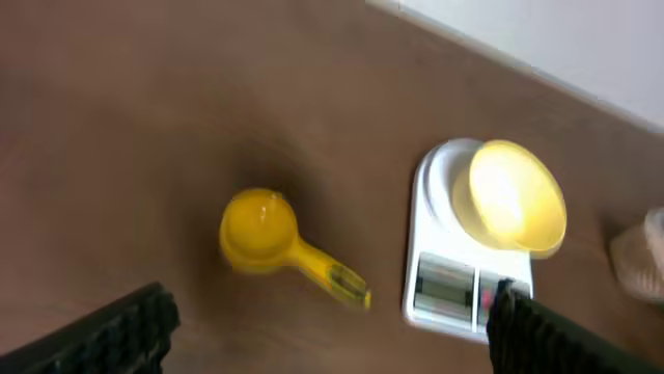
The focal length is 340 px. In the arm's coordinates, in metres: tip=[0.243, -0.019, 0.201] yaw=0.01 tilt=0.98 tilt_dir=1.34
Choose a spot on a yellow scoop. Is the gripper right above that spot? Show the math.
Yellow scoop: at (264, 245)
Spot straight below the gripper: (243, 342)
Error right in the image: about 0.005 m
Error up in the image: about 0.075 m
Image right, in the arm's axes = (cos(yaw), sin(yaw)) = (cos(0.01), sin(0.01)) = (1.000, 0.010)
Image up, in the arm's axes = (-sin(yaw), cos(yaw)) = (-0.010, 1.000)
Move = error right * image right + error up * image up = 0.005 * (1.000, 0.010) + 0.075 * (-0.010, 1.000) = (0.004, 0.075) m
Target = tip + move = (0.243, -0.019) + (0.004, 0.075) = (0.247, 0.056) m
Length of the move = sqrt(0.004^2 + 0.075^2) = 0.075 m
Lined up (within 0.02 m)? 0.075 >= 0.02, so no
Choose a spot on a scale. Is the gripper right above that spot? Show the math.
Scale: at (458, 268)
Spot straight below the gripper: (243, 342)
Error right in the image: about 0.204 m
Error up in the image: about 0.074 m
Image right, in the arm's axes = (cos(yaw), sin(yaw)) = (cos(0.01), sin(0.01)) = (1.000, 0.010)
Image up, in the arm's axes = (-sin(yaw), cos(yaw)) = (-0.010, 1.000)
Move = error right * image right + error up * image up = 0.204 * (1.000, 0.010) + 0.074 * (-0.010, 1.000) = (0.203, 0.076) m
Target = tip + move = (0.243, -0.019) + (0.203, 0.076) = (0.446, 0.057) m
Length of the move = sqrt(0.203^2 + 0.076^2) = 0.217 m
Lined up (within 0.02 m)? 0.217 >= 0.02, so no
